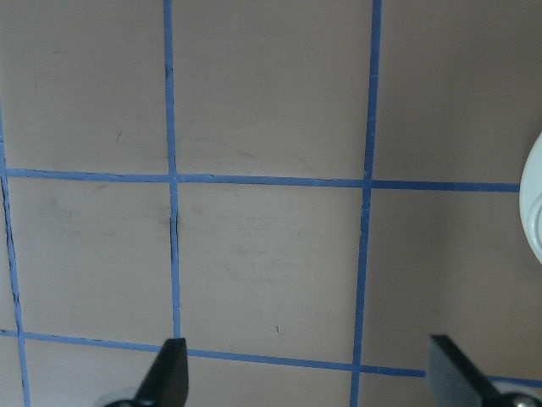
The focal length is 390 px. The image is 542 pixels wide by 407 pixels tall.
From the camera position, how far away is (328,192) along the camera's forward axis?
1.536 ft

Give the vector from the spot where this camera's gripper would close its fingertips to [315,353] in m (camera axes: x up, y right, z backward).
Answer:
(-0.136, 0.041, -0.346)

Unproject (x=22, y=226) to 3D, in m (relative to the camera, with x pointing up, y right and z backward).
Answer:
(-0.033, -0.346, -0.536)

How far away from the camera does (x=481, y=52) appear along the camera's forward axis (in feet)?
1.38

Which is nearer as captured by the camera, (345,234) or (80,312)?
(345,234)

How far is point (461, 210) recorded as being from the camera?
45.0 centimetres

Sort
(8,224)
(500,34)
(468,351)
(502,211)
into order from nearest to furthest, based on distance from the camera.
1. (500,34)
2. (502,211)
3. (468,351)
4. (8,224)

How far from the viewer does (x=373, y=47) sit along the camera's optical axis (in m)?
0.43

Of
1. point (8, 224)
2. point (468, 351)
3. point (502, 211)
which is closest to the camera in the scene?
point (502, 211)

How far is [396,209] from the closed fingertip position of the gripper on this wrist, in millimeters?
331

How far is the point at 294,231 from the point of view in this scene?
19.00 inches

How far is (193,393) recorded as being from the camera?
0.54 m

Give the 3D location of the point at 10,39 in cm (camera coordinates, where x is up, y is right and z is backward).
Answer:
(20.6, -33.4, -49.1)

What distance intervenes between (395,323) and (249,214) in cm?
22.5

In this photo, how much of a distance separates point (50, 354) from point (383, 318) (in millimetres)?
473

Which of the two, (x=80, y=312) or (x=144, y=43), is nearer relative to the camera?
(x=144, y=43)

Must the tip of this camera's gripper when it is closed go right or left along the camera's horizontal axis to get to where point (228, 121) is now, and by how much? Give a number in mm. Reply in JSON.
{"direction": "left", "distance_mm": 68}

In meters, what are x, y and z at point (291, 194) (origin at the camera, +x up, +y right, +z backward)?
(0.010, 0.021, -0.475)

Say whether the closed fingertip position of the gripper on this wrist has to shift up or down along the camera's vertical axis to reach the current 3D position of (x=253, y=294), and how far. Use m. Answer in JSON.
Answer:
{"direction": "down", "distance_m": 0.060}

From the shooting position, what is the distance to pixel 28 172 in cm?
52.0

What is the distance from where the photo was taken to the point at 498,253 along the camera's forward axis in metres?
0.45

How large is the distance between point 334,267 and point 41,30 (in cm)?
46.7

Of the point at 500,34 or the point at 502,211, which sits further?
the point at 502,211

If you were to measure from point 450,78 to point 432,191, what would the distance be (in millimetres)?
125

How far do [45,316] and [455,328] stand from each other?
55.2 centimetres

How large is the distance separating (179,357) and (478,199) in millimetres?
412

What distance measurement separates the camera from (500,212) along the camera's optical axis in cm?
44.4
